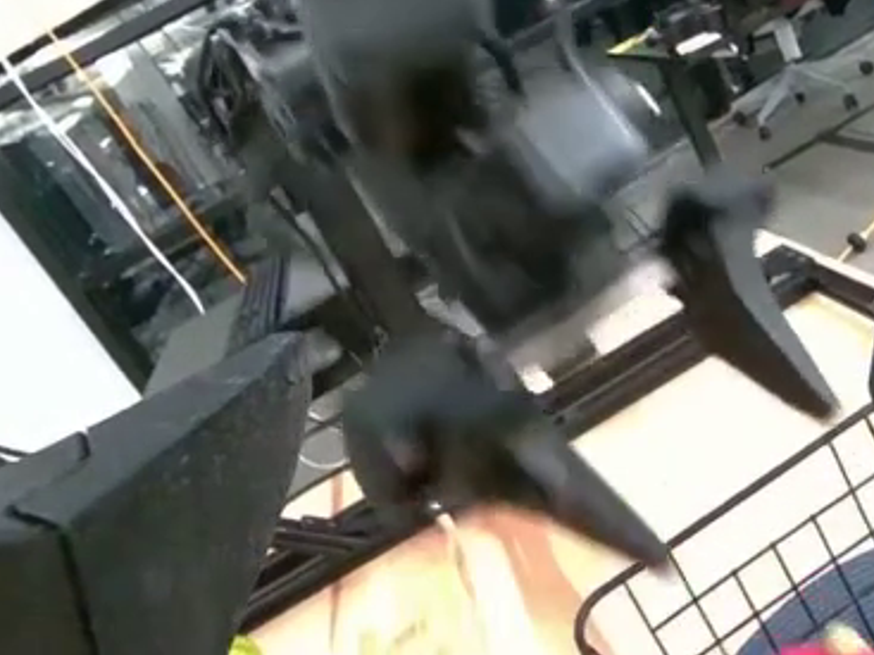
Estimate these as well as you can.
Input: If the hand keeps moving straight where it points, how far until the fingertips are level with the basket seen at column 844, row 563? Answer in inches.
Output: 10.8 in
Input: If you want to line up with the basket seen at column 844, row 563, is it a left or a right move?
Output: right
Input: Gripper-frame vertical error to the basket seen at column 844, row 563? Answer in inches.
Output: 11.9 in down
